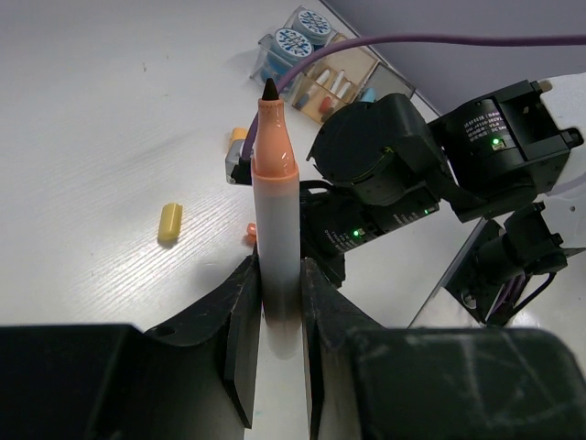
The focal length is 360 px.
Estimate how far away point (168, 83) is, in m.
0.503
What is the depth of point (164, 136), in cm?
46.0
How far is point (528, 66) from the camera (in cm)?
63.9
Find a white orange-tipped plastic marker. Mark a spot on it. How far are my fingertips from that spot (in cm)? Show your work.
Where the fingertips would meet: at (281, 264), depth ≈ 14.9 cm
White orange-tipped plastic marker: at (276, 171), depth ≈ 10.5 cm
Forward = object depth - fingertip depth = 10.5 - 14.9 = -4.4 cm
Right of the fingertips ≈ 0.0 cm
Down from the fingertips ≈ -3.2 cm
Distance = √(forward² + right² + down²) = √((-4.4)² + 0.0² + (-3.2)²) = 5.4 cm
